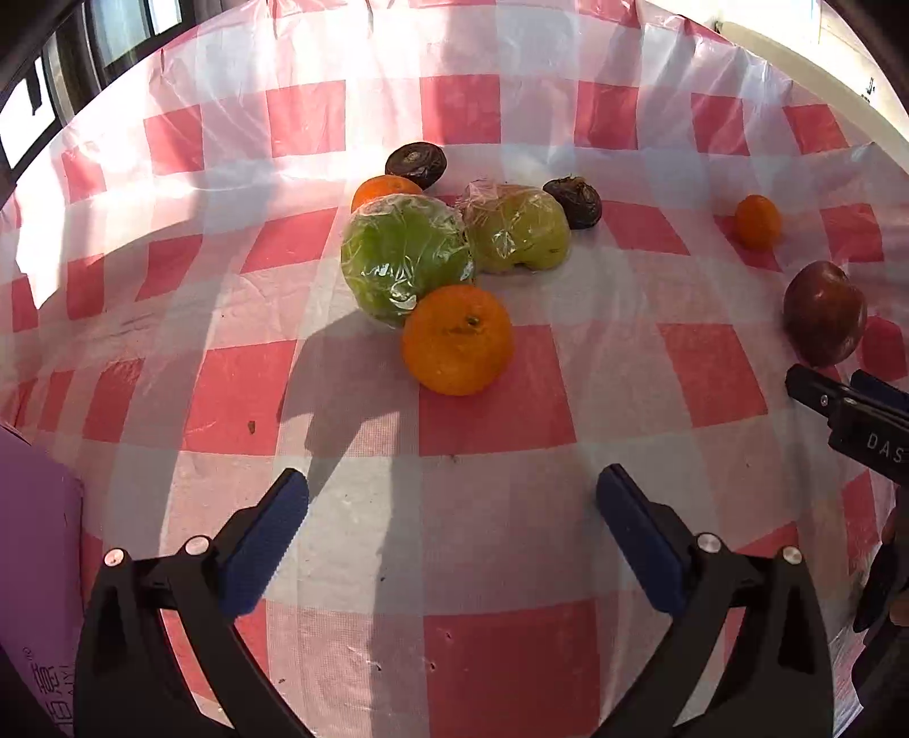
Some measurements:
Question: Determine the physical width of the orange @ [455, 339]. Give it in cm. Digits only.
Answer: 3.8

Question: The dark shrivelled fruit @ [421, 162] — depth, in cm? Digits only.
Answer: 19.0

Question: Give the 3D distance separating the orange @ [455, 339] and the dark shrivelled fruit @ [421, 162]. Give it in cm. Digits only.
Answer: 14.8

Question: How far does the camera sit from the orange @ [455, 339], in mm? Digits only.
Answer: 108

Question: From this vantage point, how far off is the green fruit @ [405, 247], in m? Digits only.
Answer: 0.122

